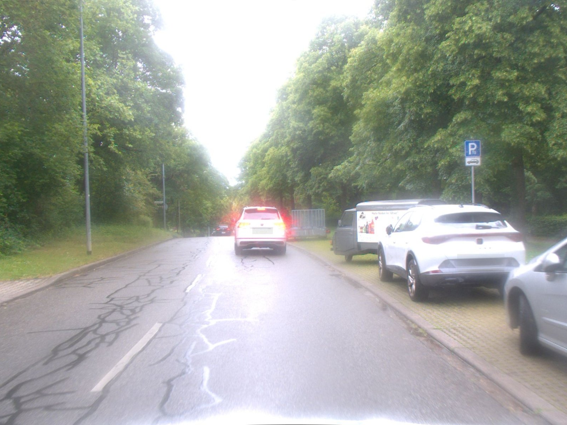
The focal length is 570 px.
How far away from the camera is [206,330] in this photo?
24.3 ft

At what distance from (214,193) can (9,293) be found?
62335mm

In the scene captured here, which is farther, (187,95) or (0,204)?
(187,95)

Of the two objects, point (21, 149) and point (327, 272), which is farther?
point (21, 149)

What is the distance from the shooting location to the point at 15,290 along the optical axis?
1231 cm

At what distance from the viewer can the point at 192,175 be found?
69.4 metres

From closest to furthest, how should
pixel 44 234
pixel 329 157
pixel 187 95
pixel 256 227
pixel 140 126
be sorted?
pixel 256 227, pixel 44 234, pixel 187 95, pixel 140 126, pixel 329 157

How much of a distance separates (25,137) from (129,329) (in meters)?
14.0

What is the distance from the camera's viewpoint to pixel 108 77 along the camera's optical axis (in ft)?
95.1

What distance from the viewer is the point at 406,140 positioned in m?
18.6

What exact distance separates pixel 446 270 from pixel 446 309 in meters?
0.60

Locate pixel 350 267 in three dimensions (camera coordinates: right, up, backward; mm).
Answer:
(1775, -1382, -15068)

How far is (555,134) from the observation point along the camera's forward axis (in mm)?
15783

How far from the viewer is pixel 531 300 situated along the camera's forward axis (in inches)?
230

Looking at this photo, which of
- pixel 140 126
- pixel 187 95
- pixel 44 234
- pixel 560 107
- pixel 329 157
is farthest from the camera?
pixel 329 157

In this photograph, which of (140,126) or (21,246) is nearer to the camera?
(21,246)

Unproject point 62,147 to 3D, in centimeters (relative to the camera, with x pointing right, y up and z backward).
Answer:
(-793, 224, -2063)

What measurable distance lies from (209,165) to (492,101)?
5251cm

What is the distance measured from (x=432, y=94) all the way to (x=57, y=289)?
38.9 feet

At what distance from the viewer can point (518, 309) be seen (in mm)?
6321

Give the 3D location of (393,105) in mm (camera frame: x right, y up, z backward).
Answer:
(3802, 3529, -19620)

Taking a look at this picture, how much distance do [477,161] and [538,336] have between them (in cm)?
1053

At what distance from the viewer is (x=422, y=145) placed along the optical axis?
18285mm
